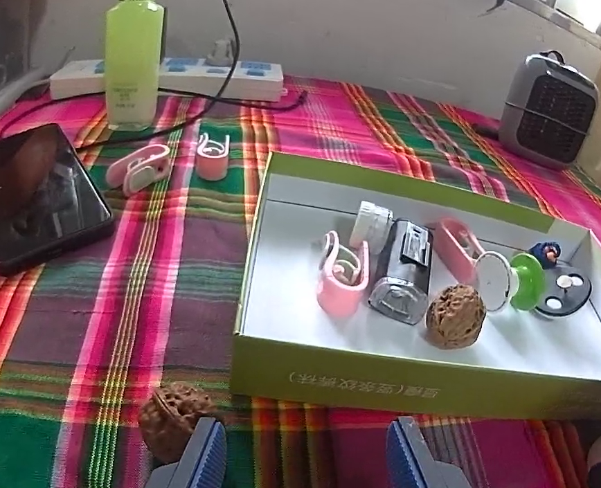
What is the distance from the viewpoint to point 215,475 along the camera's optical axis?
0.095 meters

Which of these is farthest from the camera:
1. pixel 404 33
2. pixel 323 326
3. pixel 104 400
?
pixel 404 33

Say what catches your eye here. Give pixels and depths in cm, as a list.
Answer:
- black phone (43, 196): 22.9 cm
- grey heater (548, 113): 43.3 cm
- loose walnut (174, 414): 12.5 cm
- tray (444, 390): 15.1 cm
- green bottle (133, 43): 29.5 cm

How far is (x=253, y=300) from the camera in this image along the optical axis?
20.0 centimetres

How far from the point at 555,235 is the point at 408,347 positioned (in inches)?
6.71

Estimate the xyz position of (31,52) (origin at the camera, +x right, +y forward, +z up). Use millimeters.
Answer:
(-397, 506, 309)

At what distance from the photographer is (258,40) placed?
0.573 metres

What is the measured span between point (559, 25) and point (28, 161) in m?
0.793

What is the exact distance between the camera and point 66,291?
186 millimetres

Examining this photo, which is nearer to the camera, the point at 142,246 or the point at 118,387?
the point at 118,387

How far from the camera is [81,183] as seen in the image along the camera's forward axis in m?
0.244

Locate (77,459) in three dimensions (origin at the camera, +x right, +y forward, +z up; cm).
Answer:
(-8.2, 12.5, -7.5)

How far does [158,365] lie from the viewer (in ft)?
0.536

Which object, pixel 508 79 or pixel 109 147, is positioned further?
pixel 508 79

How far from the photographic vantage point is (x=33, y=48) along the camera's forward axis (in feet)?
1.651

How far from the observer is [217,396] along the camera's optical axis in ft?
0.513

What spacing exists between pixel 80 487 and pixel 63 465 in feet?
0.037

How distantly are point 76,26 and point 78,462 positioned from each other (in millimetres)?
608
